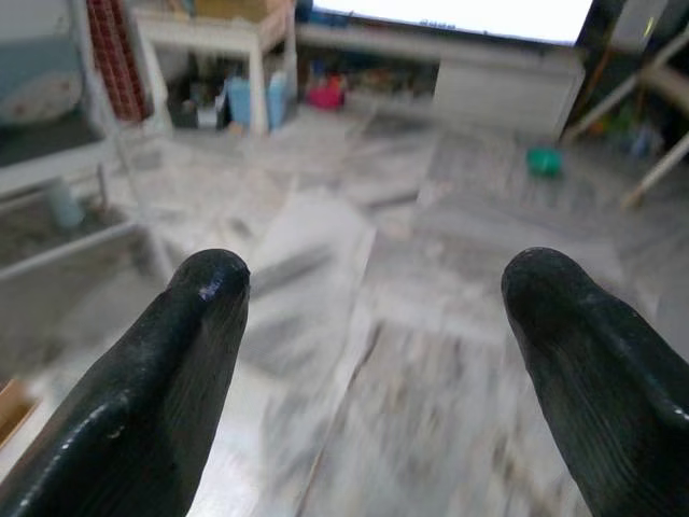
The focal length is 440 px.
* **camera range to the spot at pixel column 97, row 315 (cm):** 101.9
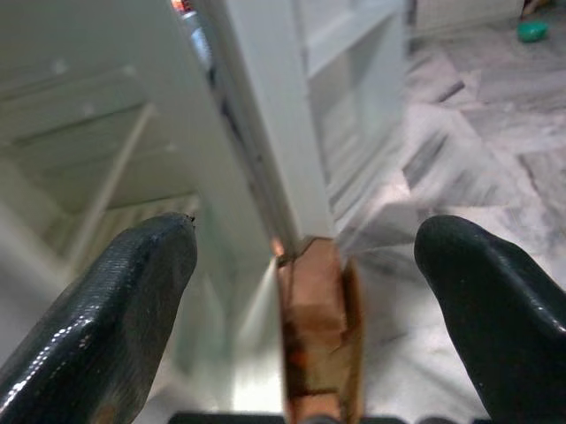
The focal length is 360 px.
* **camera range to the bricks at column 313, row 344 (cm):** 85.9
